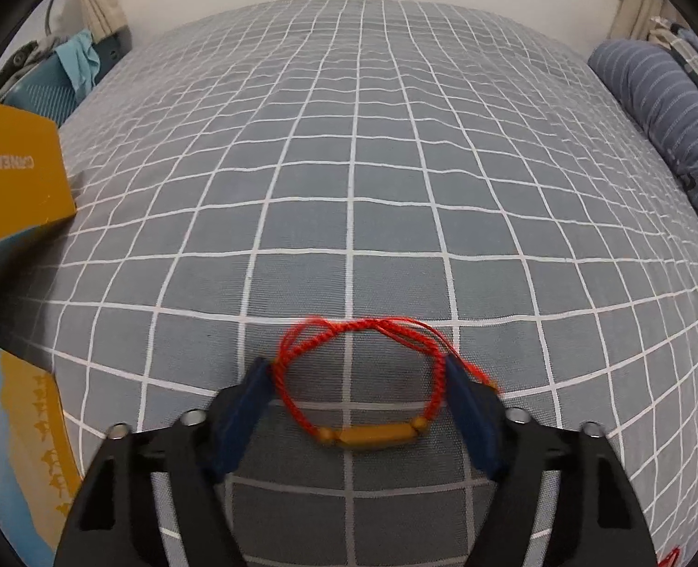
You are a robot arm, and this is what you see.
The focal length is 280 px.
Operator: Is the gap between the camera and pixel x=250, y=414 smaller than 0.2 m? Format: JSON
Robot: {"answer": true}
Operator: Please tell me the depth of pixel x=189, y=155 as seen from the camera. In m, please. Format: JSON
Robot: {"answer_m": 0.198}
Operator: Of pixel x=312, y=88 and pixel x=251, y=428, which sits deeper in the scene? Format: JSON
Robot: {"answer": "pixel x=312, y=88"}
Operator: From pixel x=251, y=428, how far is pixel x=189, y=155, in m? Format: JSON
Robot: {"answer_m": 0.221}
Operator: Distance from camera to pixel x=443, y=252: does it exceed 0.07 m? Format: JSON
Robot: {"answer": true}
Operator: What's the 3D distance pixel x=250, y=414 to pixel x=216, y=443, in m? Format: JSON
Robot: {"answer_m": 0.021}
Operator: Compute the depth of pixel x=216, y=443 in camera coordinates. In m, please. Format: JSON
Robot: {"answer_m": 0.063}
